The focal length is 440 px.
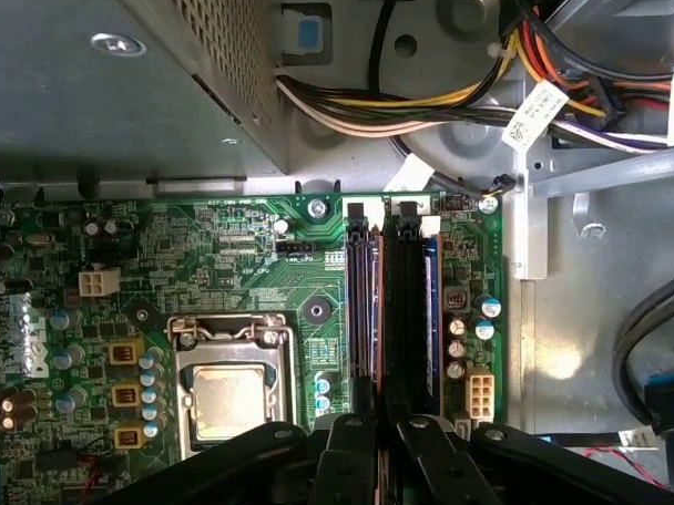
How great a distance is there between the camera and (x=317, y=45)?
19.1 cm

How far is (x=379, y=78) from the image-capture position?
7.55 inches

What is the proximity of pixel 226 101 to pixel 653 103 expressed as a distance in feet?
0.602

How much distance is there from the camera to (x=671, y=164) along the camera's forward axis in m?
0.101

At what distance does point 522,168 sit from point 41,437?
24.2cm

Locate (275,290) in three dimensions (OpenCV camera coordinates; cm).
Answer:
(-2.6, 1.6, 18.7)

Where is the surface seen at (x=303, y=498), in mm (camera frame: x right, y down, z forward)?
(-8, 60, 104)

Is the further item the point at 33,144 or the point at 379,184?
the point at 379,184

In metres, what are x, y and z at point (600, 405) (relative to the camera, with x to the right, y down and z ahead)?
(0.127, 0.074, 0.206)

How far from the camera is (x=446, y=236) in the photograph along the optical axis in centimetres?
18.6

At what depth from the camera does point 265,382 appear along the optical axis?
185 millimetres

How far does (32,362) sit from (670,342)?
11.52 inches

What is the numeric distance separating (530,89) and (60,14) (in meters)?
0.178

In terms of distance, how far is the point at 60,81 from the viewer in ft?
0.229

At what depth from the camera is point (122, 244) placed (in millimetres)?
186

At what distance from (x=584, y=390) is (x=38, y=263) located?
0.255 meters

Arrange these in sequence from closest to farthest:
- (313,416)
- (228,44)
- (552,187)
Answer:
(228,44) < (552,187) < (313,416)

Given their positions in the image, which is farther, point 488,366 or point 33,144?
point 488,366

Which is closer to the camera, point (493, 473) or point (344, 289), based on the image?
point (493, 473)

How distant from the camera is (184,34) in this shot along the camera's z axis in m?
0.065

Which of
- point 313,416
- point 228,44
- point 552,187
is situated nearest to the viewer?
point 228,44

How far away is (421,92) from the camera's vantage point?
0.629ft

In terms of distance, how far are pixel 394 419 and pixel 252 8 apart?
0.403ft
